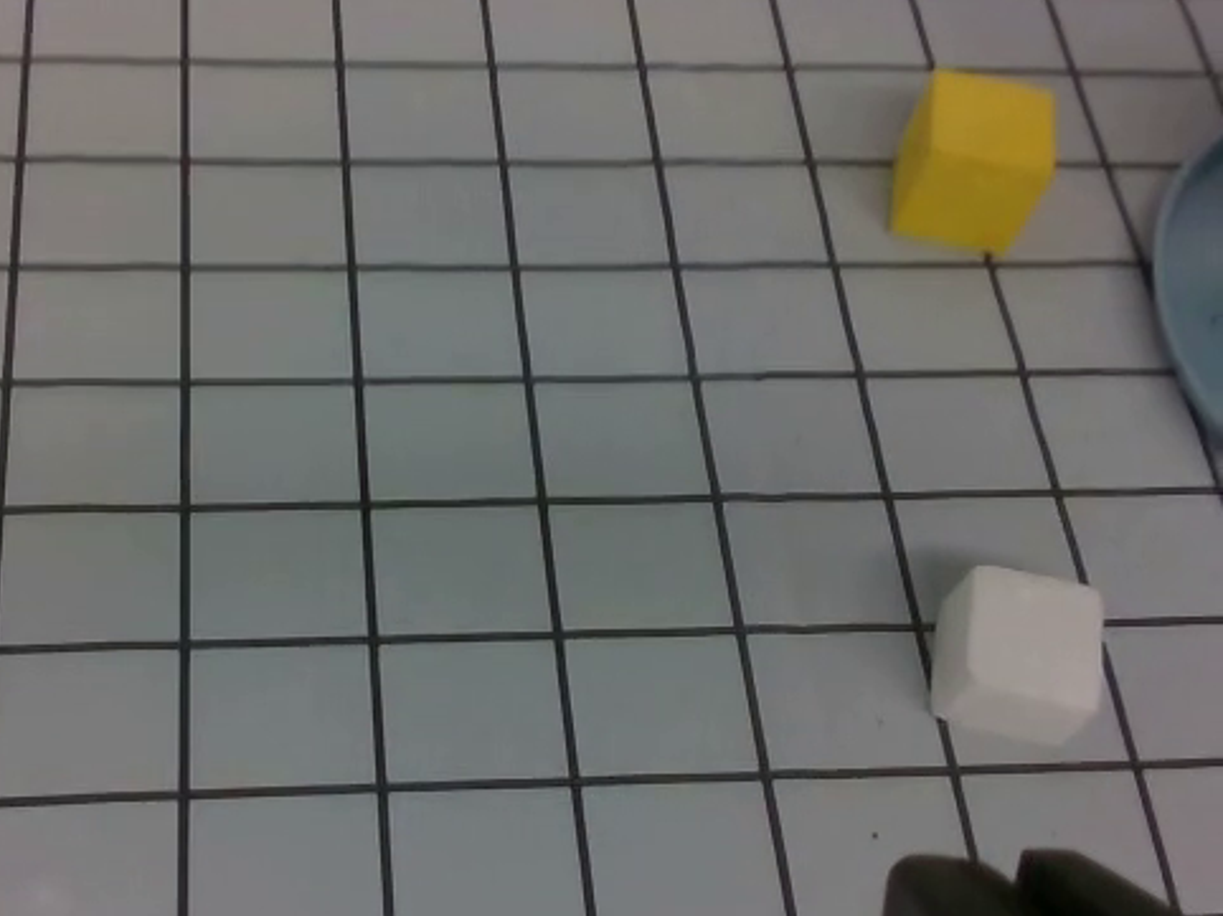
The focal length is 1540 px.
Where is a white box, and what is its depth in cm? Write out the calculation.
Pixel: (1016, 673)
Opposite edges: (1004, 733), (1035, 576)
Apparent size = sqrt((1035 - 1004)**2 + (733 - 576)**2) = 160 px
Actual size ~ 4.2 cm
Depth = focal length * actual size / apparent size = 1540 * 4.2 / 160 = 40.4 cm
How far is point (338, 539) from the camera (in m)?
0.427
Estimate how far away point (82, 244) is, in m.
0.469
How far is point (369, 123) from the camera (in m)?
0.503
